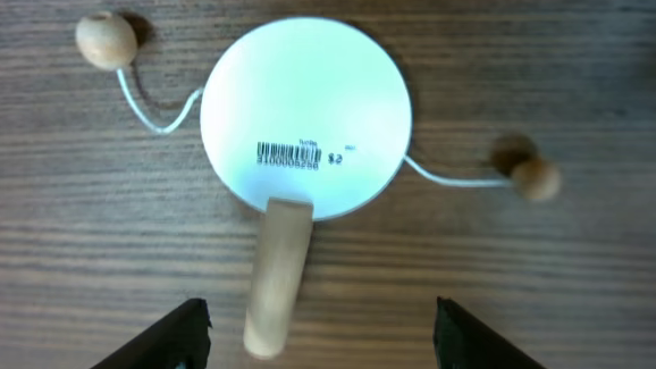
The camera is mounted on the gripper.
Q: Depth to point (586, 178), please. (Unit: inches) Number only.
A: 4.2
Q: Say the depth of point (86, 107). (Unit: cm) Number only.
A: 9.4
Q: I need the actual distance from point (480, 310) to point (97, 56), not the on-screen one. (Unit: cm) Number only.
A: 14.2
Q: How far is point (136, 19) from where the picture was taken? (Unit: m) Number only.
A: 0.083
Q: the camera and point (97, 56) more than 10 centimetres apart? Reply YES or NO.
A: NO.
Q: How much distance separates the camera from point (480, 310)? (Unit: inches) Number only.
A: 5.4
